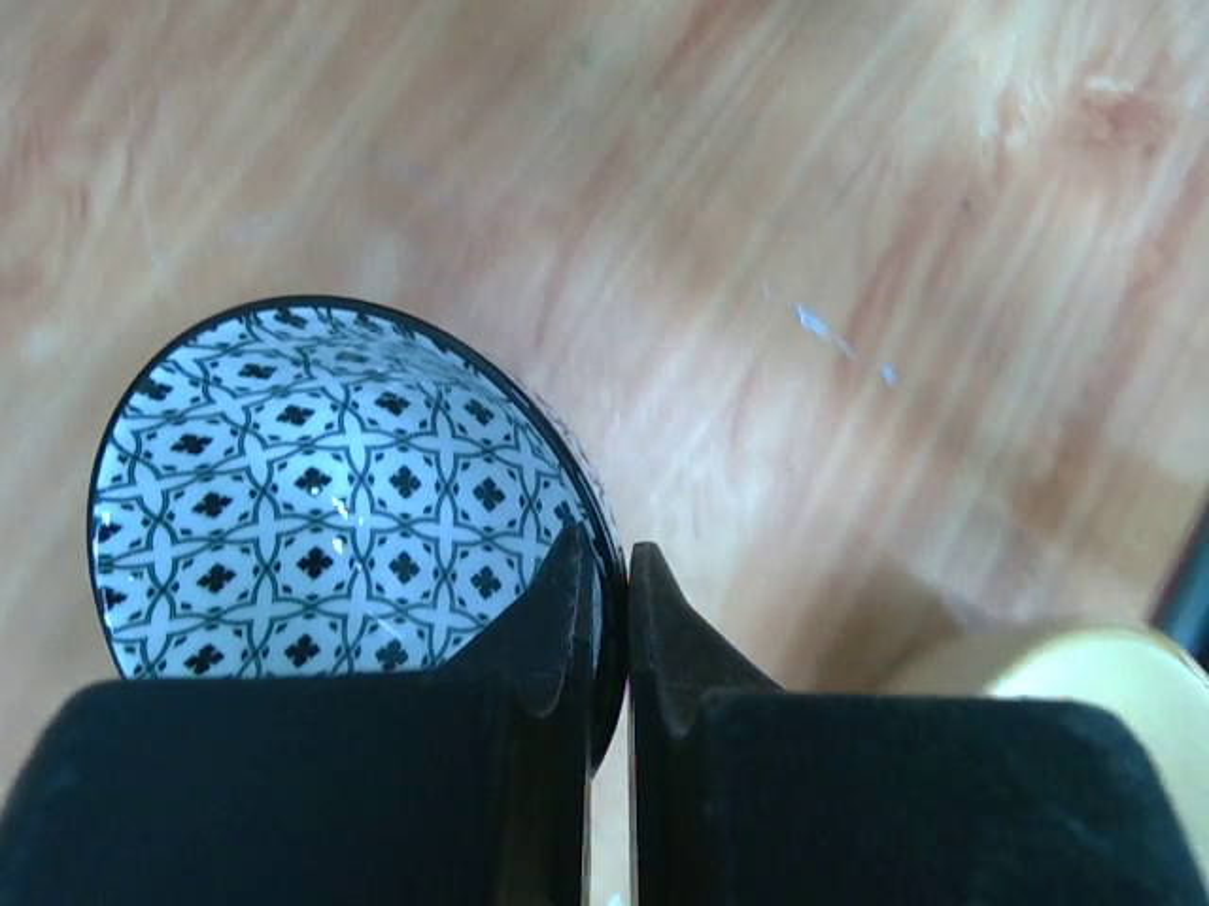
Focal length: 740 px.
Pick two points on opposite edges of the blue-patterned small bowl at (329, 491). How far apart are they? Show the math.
Actual span ≈ 10.2 cm
Edges: (94, 474), (611, 522)
Span in the image = √((611 − 94)² + (522 − 474)²) = 519 px
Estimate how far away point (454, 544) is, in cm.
16.4
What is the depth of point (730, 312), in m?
0.23
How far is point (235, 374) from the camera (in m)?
0.14
